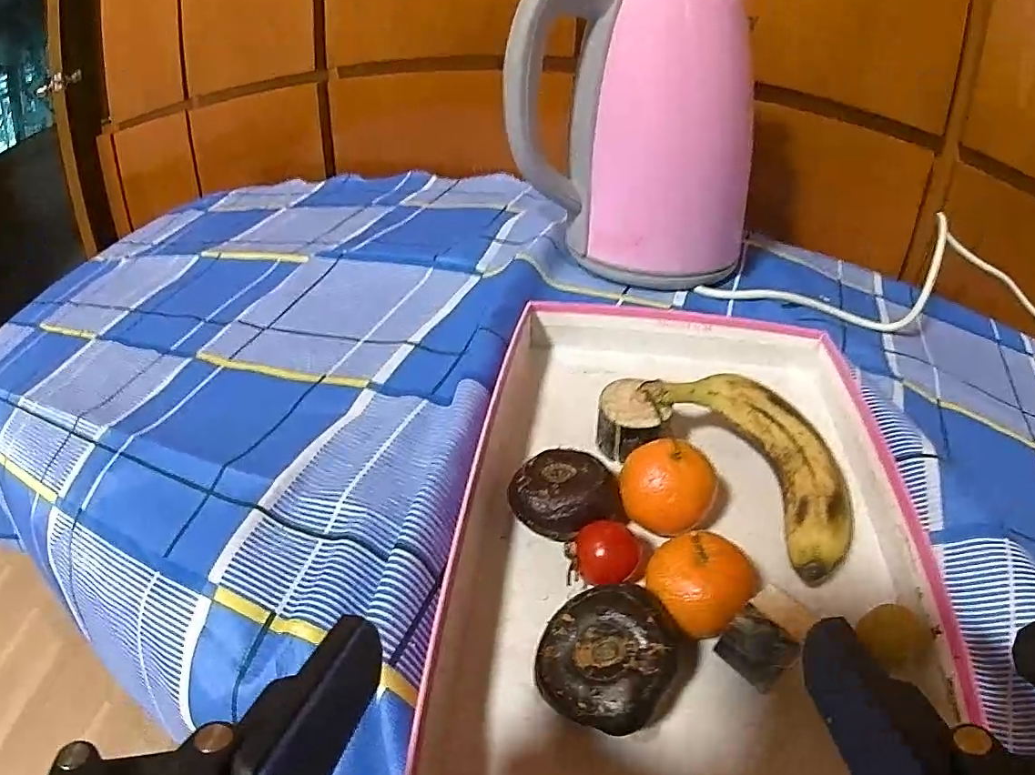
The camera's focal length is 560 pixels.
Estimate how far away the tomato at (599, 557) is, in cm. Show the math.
Physical size ≈ 2.4 cm
Endpoints: (580, 574), (630, 531)
Size in the image = √((630 - 580)² + (574 - 531)²) = 66 px
Depth = focal length × physical size / size in the image = 560 × 2.4 / 66 = 20.4 cm
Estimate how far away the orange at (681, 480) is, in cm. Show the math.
Physical size ≈ 3.9 cm
Endpoints: (621, 501), (714, 470)
Size in the image = √((714 - 621)² + (501 - 470)²) = 98 px
Depth = focal length × physical size / size in the image = 560 × 3.9 / 98 = 22.3 cm
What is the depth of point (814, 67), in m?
0.398
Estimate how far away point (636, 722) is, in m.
0.154
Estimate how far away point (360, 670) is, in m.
0.095
